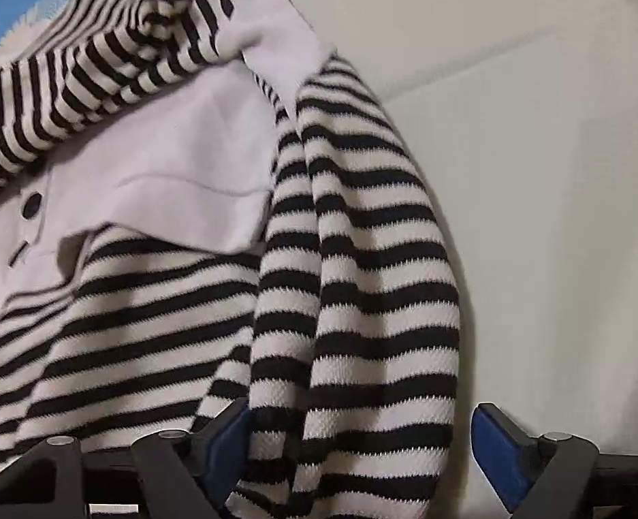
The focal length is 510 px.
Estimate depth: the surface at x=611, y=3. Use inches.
Roughly 8.4 inches.

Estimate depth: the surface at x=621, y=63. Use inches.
Roughly 7.7 inches.

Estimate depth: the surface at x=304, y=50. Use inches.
Roughly 10.3 inches.

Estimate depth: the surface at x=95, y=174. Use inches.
Roughly 11.1 inches.

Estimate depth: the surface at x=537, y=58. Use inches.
Roughly 8.5 inches.

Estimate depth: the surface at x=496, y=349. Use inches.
Roughly 6.7 inches.

